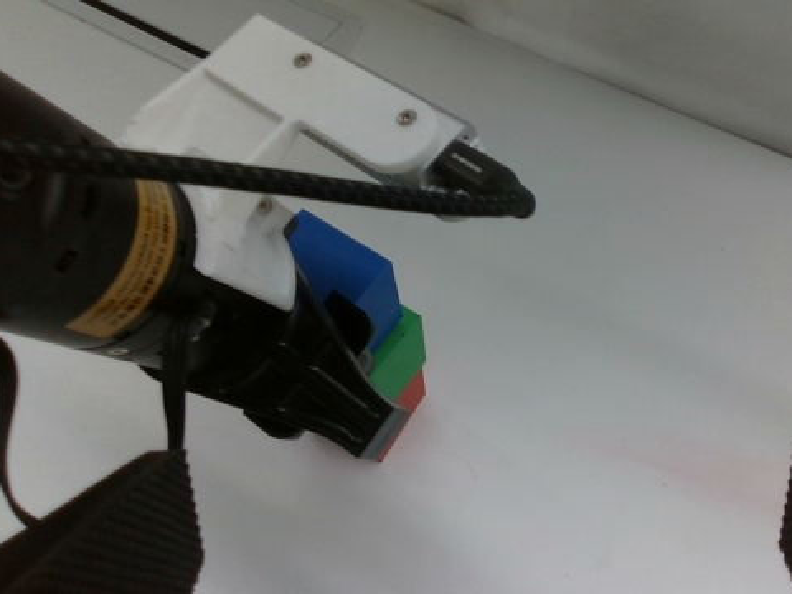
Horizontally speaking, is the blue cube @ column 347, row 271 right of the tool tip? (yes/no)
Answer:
No.
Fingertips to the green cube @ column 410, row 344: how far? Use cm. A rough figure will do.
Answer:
Approximately 27 centimetres.
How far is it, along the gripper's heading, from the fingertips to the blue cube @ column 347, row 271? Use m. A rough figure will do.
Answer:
Approximately 0.21 metres.
